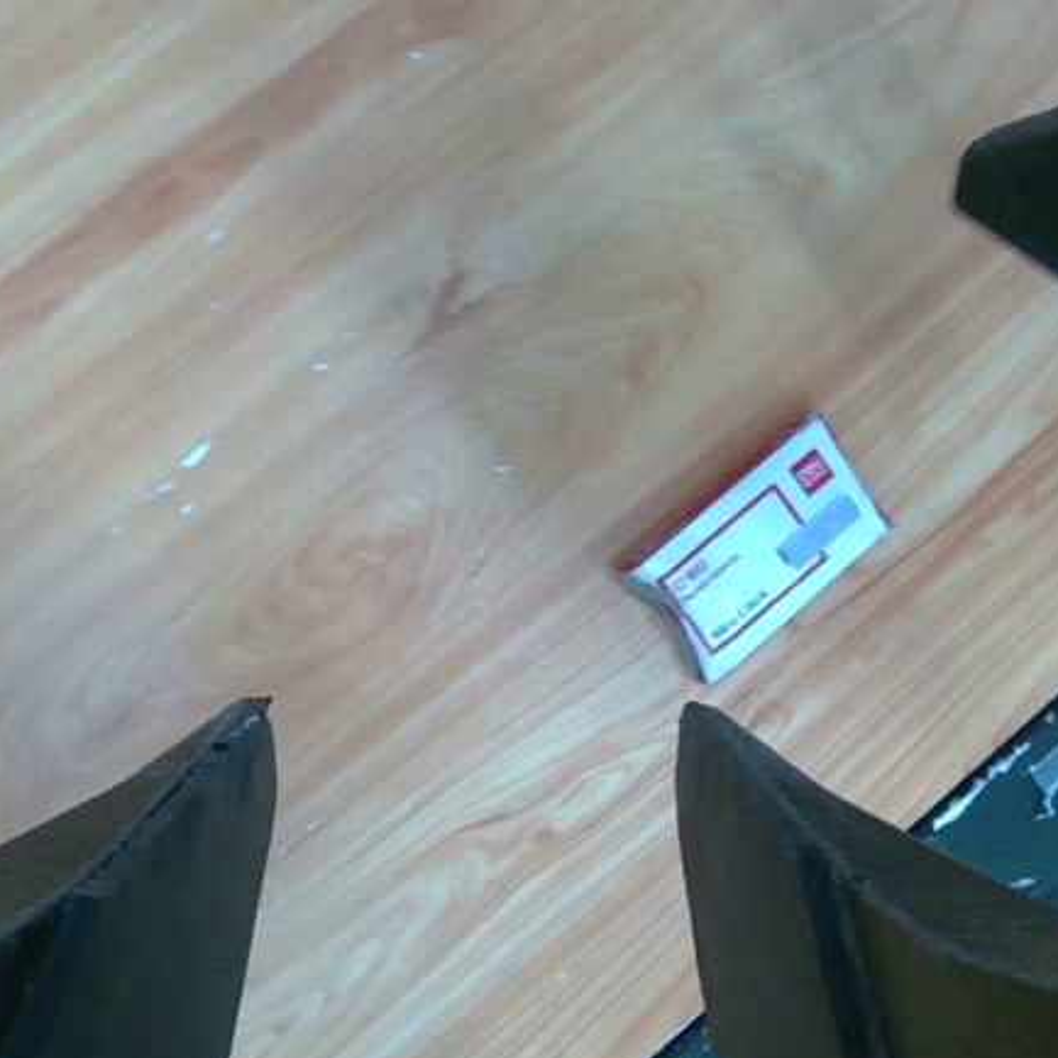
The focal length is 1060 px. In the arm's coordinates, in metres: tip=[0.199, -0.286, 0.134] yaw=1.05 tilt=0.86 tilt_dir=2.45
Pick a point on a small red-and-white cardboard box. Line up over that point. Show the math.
Small red-and-white cardboard box: pixel (790, 524)
Where the gripper would land: (375, 636)
Error right in the image ≈ 0.110 m
Error up in the image ≈ 0.031 m
Image right, in the arm's axes = (cos(yaw), sin(yaw)) = (cos(1.05), sin(1.05)) = (0.498, 0.867)
Image up, in the arm's axes = (-sin(yaw), cos(yaw)) = (-0.867, 0.498)
Move = error right * image right + error up * image up = 0.110 * (0.498, 0.867) + 0.031 * (-0.867, 0.498) = (0.028, 0.111) m
New position = tip + move = (0.199, -0.286) + (0.028, 0.111) = (0.227, -0.175) m
Length of the move = sqrt(0.028^2 + 0.111^2) = 0.114 m
Lined up before moving (within 0.02 m)? 0.114 >= 0.02, so no
